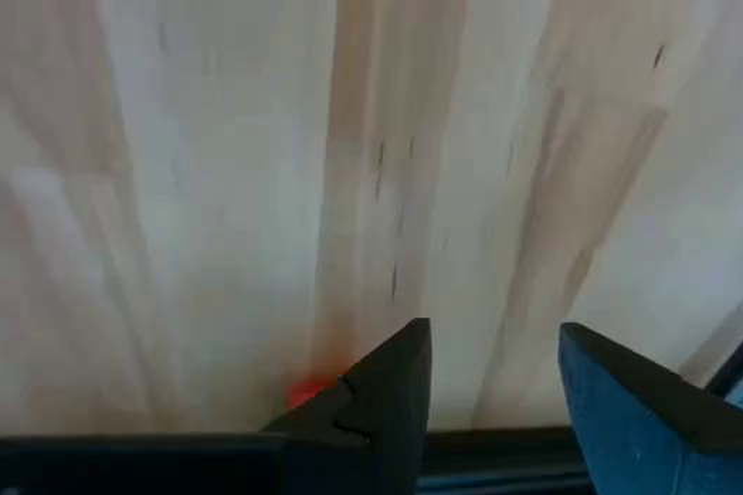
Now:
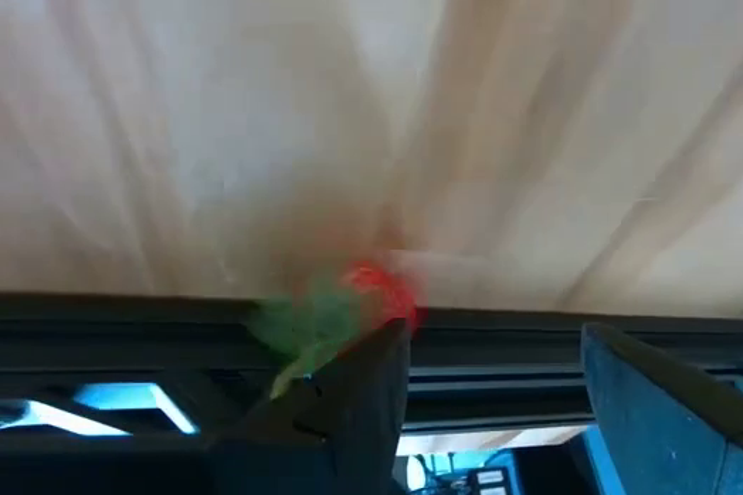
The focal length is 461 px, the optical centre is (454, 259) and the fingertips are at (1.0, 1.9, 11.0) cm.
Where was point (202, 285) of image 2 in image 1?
[189, 425]
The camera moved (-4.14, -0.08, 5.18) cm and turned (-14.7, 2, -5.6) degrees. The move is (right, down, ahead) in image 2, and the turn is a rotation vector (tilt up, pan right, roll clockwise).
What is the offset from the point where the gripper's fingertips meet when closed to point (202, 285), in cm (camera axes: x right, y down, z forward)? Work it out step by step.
Same point in image 1: (189, 425)
Lens distortion: small, but there's too little parallax to triangulate reliably
Depth by eye: about 11.6 cm
Right of the camera = (x - centre x) * depth / focal length = (202 - 454) * 11.6 / 461 = -6.3 cm
Down from the camera = (y - centre y) * depth / focal length = (285 - 259) * 11.6 / 461 = 0.7 cm
From the fingertips = (right, down, depth) - fingertips = (-6.3, 0.7, 11.6) - (1.0, 1.9, 11.0) = (-7.3, -1.2, 0.6) cm
Would the fingertips close on that exact spot? no
